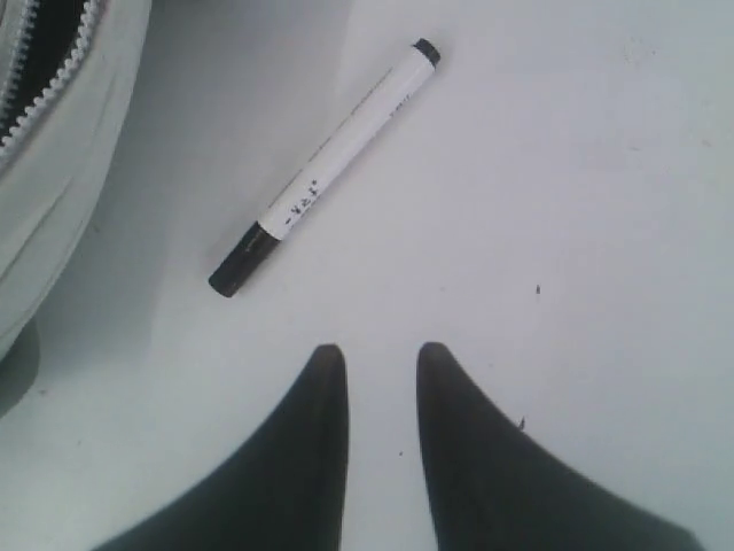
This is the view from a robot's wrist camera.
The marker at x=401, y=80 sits 23.9 centimetres from the camera.
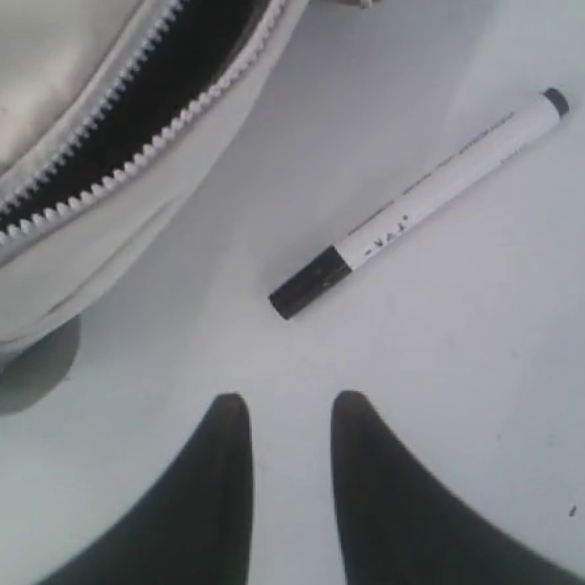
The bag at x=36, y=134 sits 15.7 centimetres from the camera.
